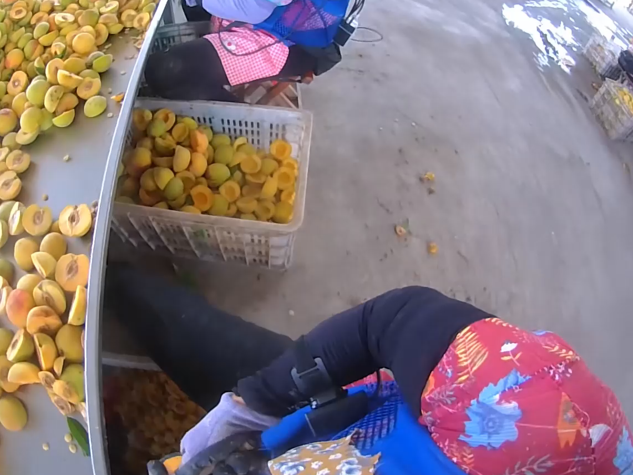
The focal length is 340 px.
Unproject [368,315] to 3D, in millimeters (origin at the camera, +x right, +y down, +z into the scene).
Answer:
(53, 79, 336)

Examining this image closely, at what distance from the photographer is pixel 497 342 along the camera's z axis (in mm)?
184

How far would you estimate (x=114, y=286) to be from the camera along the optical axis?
83.8cm

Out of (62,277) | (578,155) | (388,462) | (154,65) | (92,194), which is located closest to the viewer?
(388,462)

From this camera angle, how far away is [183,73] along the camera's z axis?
0.76 meters

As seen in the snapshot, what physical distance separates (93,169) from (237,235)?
0.35m

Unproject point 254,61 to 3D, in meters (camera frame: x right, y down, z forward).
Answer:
(-0.155, -0.450, 0.780)

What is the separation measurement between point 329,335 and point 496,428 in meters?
0.23

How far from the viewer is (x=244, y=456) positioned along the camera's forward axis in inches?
12.44

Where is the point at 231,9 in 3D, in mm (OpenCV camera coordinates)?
(-195, -538, 654)

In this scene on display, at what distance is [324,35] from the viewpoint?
0.83 metres

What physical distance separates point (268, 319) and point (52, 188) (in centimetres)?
62.1

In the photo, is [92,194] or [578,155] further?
[578,155]

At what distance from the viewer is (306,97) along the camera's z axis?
1260 millimetres

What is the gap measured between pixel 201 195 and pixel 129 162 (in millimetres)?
216

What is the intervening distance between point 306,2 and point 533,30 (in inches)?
108.37

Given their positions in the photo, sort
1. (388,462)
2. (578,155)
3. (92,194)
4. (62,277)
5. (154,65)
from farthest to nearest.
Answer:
(578,155)
(154,65)
(92,194)
(62,277)
(388,462)

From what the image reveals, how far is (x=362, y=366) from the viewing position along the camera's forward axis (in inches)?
13.16

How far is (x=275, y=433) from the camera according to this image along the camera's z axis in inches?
15.66

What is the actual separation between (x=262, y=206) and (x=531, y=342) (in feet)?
2.62

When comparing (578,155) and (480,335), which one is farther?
(578,155)

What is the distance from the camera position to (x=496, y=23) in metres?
1.96

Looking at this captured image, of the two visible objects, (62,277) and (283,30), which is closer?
(62,277)
